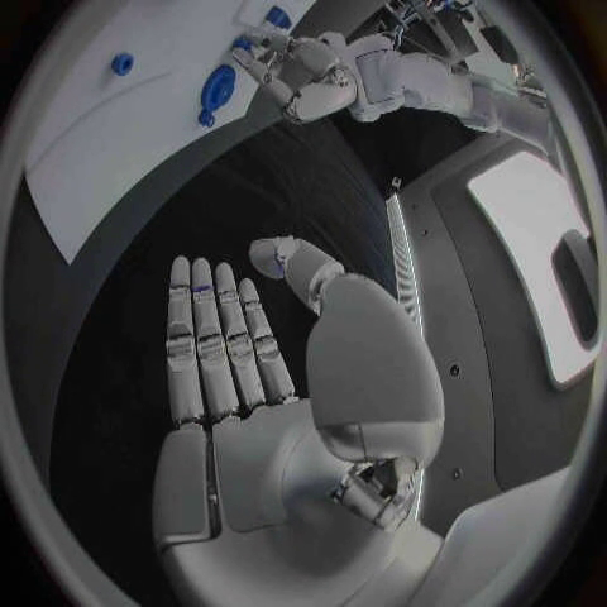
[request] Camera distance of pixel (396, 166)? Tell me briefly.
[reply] Depth: 2.15 meters.
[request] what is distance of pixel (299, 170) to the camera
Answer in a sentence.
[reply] The camera is 1.05 meters from pixel (299, 170).
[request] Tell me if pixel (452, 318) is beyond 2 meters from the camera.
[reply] No.
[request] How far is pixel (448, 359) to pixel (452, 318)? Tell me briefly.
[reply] 0.30 meters or so.
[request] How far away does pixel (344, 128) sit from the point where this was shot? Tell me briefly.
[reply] Approximately 2.03 meters.
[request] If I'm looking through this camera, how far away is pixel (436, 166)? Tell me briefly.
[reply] 1.78 meters from the camera.
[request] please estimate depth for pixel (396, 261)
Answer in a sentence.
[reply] The depth is 1.80 meters.
